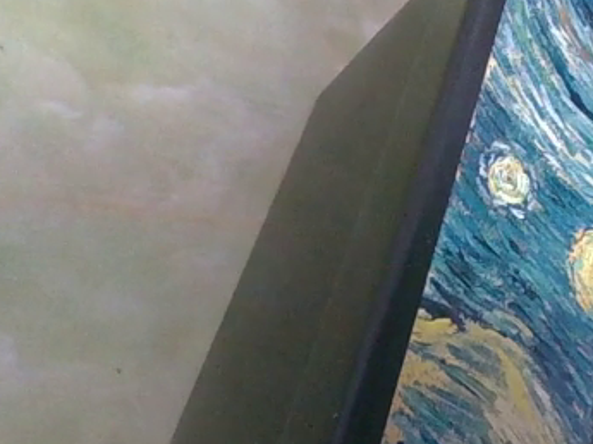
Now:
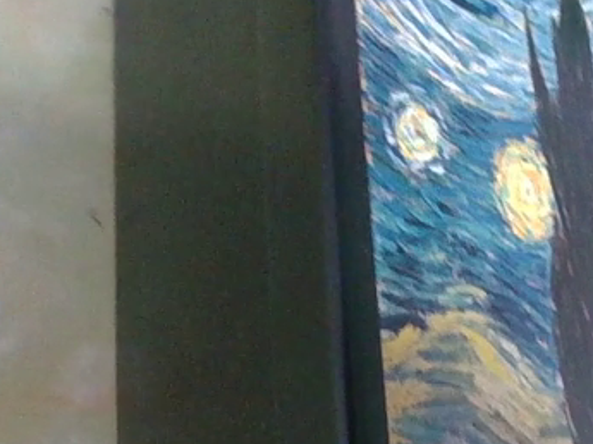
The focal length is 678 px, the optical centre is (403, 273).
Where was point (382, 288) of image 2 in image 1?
moved
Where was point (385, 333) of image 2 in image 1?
moved
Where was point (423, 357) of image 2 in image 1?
moved
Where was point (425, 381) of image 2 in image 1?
moved
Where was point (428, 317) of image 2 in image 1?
moved
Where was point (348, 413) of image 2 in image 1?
moved
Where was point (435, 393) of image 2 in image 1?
moved
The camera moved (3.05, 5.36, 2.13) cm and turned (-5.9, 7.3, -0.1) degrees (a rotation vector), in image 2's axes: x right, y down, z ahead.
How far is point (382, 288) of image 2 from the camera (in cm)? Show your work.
Same point in image 1: it moved, so can't triangulate
Estimated depth: about 7.7 cm
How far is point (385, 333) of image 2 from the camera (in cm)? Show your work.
Same point in image 1: it moved, so can't triangulate
Estimated depth: about 7.6 cm
